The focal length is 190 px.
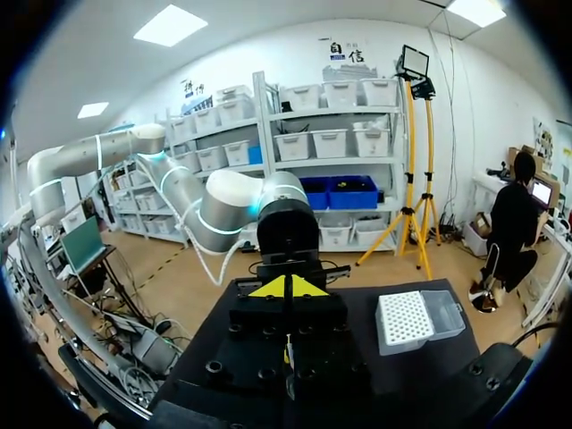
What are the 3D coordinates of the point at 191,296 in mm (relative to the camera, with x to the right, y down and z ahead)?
(-907, 807, 1445)

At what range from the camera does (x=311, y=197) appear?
1.57m

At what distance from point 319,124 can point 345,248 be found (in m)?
1.24

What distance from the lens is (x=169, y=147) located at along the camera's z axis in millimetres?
2030

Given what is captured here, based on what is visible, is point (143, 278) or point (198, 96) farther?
point (198, 96)

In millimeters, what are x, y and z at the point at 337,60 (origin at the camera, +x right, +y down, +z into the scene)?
(508, -1584, 1497)

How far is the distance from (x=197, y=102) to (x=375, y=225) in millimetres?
2647

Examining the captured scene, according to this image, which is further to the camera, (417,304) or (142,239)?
(142,239)

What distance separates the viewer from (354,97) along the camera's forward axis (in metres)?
1.25

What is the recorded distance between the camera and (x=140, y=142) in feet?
1.31

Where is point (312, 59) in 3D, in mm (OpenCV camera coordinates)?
(246, -1617, 1554)

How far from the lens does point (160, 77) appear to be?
190.8cm

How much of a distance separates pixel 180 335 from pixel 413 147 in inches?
89.01

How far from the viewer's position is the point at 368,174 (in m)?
1.91

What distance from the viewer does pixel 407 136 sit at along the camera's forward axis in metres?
1.16

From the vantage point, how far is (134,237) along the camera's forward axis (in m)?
2.78

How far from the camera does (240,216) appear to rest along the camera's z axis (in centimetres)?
33.6

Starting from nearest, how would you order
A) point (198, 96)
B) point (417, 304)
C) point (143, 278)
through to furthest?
1. point (417, 304)
2. point (143, 278)
3. point (198, 96)

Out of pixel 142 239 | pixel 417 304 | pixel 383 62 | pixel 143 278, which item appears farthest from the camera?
pixel 142 239

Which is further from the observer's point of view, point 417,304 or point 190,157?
point 190,157

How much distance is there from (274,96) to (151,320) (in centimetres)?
247.7

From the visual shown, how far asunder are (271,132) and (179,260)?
1.84 meters
